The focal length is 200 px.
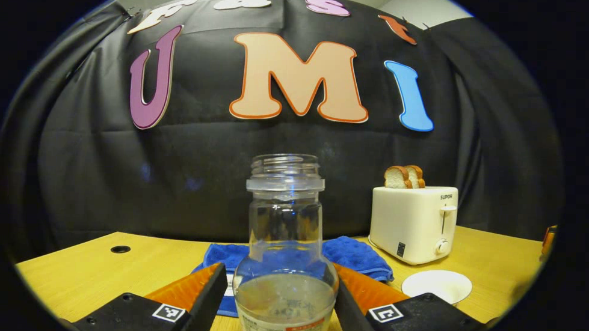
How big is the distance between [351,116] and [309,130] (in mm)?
124

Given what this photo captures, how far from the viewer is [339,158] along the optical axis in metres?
0.460

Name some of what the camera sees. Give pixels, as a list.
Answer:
- water bottle (284, 264)

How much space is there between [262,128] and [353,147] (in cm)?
22.9

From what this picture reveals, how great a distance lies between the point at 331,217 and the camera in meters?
0.450

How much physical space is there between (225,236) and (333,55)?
2.109 feet

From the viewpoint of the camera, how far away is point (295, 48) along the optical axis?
0.448 meters

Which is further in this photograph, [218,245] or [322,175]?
[322,175]

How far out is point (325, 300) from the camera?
0.269ft

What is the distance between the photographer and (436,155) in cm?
47.1

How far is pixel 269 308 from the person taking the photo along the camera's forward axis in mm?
72

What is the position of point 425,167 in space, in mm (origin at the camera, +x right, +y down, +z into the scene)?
(379, -5, 465)

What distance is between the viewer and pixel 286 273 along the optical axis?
0.082m

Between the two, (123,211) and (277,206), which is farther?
(123,211)

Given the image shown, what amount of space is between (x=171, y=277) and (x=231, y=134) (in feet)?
1.197

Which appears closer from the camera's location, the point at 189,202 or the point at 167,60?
the point at 167,60

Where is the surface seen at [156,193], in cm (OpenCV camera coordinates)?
(-36.2, 7.4, 40.5)

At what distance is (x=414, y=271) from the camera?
0.785 feet
